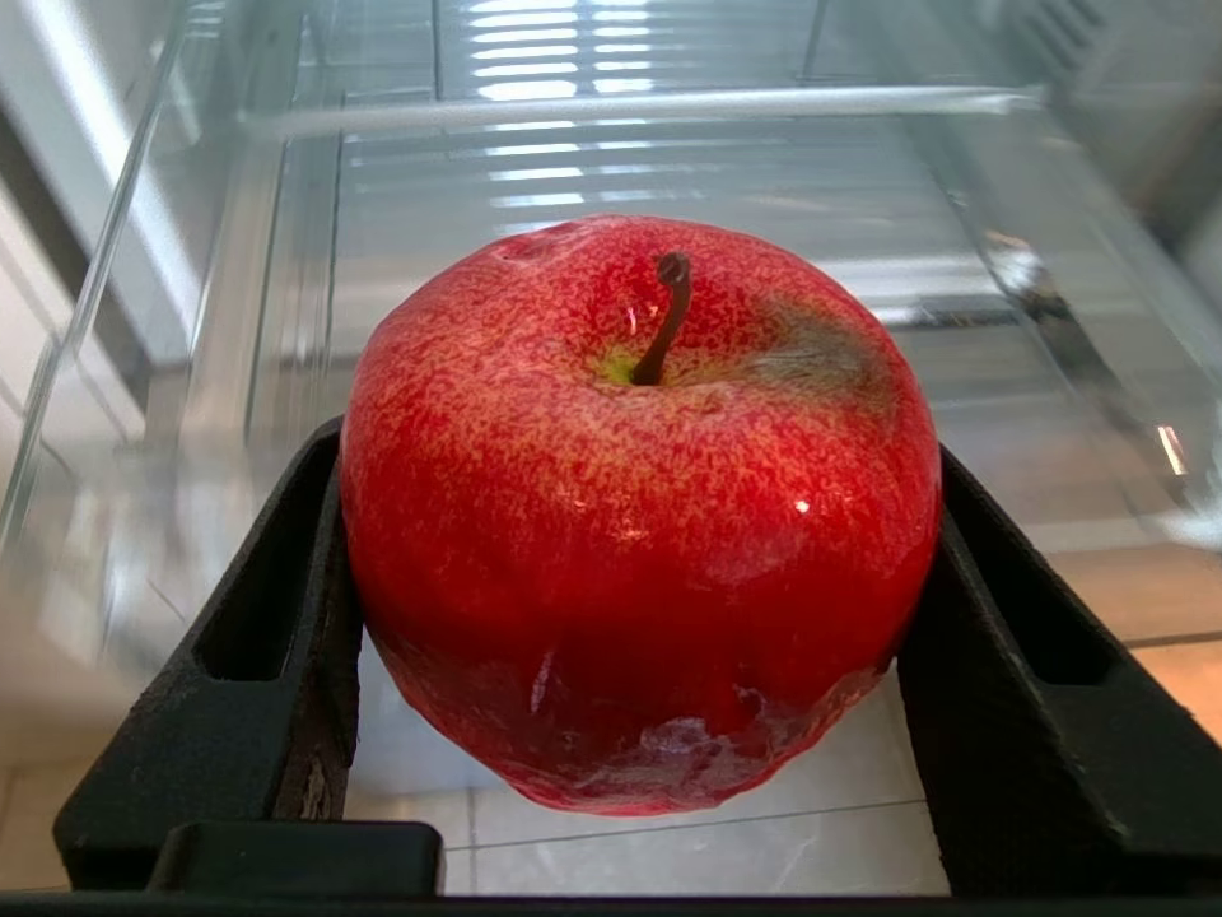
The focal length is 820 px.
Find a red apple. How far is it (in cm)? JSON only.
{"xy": [638, 549], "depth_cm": 7.3}
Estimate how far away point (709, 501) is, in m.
0.07
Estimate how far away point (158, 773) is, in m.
0.07
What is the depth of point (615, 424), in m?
0.08
